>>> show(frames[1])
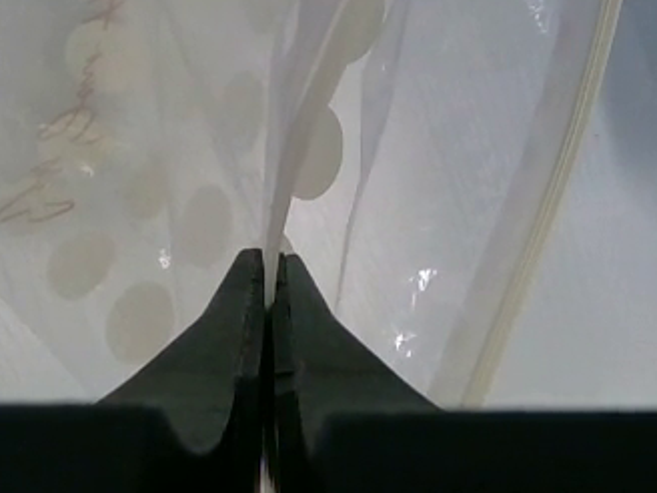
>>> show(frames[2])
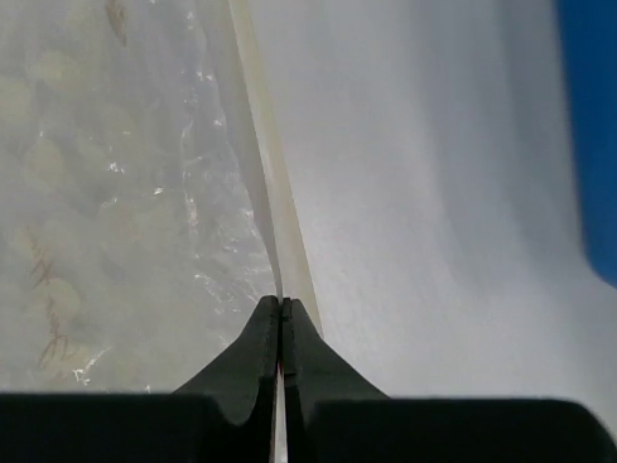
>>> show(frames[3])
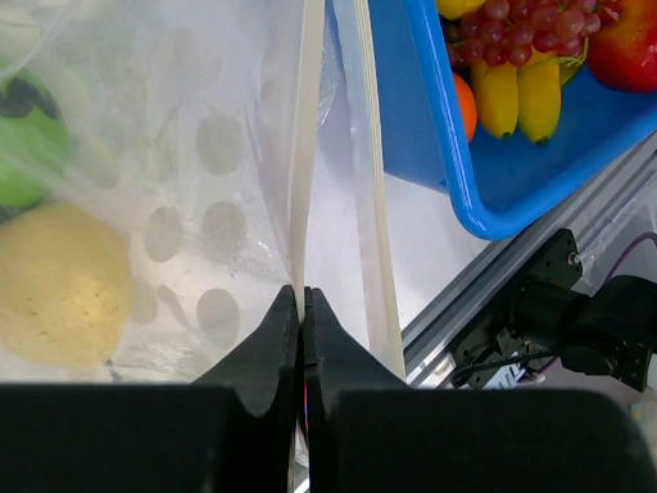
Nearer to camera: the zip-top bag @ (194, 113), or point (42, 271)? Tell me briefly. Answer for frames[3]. Should be point (42, 271).
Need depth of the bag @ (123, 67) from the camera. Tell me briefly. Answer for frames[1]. The depth is 0.309 m.
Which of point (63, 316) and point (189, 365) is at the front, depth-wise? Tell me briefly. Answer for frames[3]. Point (63, 316) is nearer the lens.
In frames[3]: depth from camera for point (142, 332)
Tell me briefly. Roughly 0.311 m from the viewpoint.
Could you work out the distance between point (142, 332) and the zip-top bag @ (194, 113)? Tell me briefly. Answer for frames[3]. My estimate is 0.142 m.
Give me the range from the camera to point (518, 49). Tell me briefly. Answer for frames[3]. 0.379 m or so.
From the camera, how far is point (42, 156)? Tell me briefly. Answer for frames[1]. 0.313 m.
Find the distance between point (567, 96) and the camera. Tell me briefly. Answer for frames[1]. Roughly 0.358 m from the viewpoint.
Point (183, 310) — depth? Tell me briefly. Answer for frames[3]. Approximately 0.328 m.
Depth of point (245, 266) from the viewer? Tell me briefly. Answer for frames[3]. 0.347 m from the camera.
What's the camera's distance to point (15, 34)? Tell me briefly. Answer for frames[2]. Estimated at 0.281 m.
